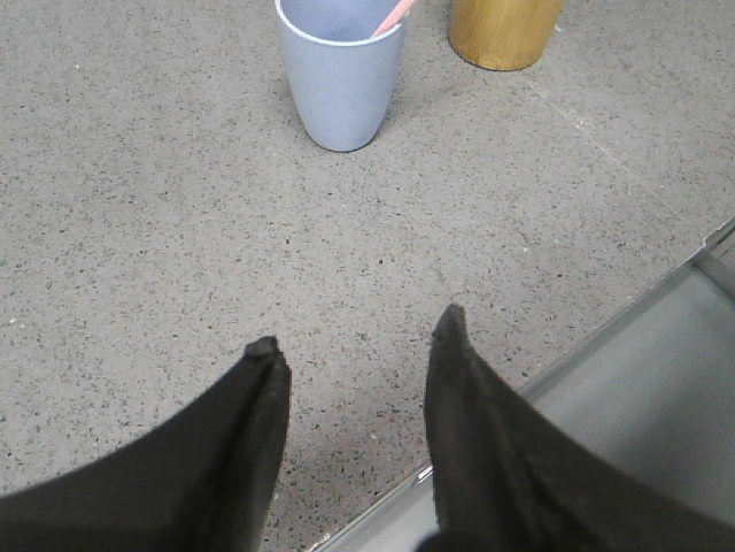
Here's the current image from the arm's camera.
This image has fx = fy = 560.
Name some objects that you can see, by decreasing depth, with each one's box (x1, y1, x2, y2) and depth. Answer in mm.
1. gold cylindrical container: [449, 0, 563, 70], 427 mm
2. light blue cup: [276, 0, 407, 152], 330 mm

